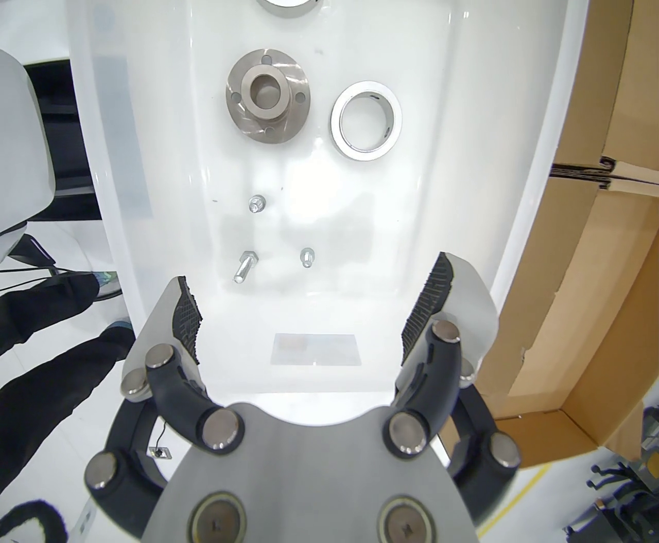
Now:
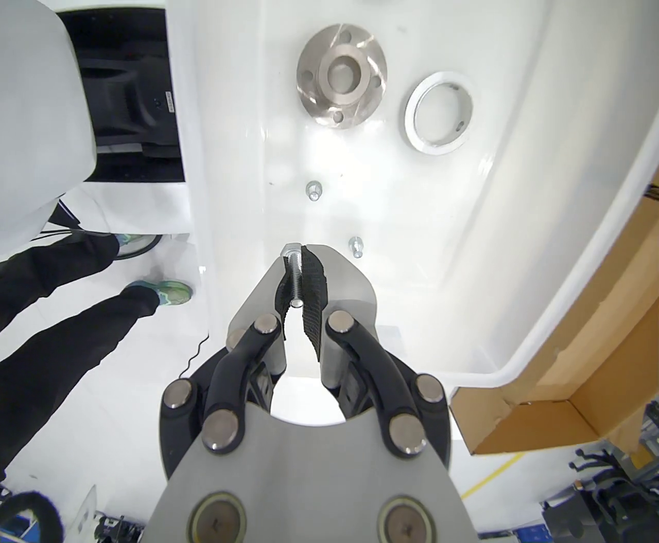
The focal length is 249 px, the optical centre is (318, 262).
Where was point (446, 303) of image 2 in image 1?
[409, 310]
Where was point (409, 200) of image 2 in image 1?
[352, 207]
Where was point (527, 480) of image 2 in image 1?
[548, 505]
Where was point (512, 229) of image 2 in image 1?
[459, 228]
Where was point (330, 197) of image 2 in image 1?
[275, 210]
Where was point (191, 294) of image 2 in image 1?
hidden
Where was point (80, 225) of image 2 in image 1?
[56, 265]
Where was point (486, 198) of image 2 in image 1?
[428, 200]
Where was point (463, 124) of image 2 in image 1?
[389, 130]
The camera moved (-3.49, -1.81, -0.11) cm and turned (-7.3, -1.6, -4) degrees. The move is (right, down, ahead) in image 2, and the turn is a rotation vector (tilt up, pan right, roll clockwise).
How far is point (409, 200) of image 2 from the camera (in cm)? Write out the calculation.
In image 1: (352, 207)
Lens distortion: small
With the camera's turn undone = (352, 207) rotated by (7.3, 1.6, 4) degrees = (366, 175)
Disparity in x = 366 - 409 = -43 px
Pixels from centre = 366 - 318 = 48 px
Depth = (focal length * move right - pixels from centre * move ahead) / disparity = (249 * (-3.49) - 48 * (-0.11)) / (-43) = (-869.01 - (-5.28)) / (-43) = -863.73 / (-43) = 20.1 cm
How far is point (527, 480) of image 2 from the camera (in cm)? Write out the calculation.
In image 1: (548, 505)
Lens distortion: too large to triangulate
Estimated depth: about 234.5 cm
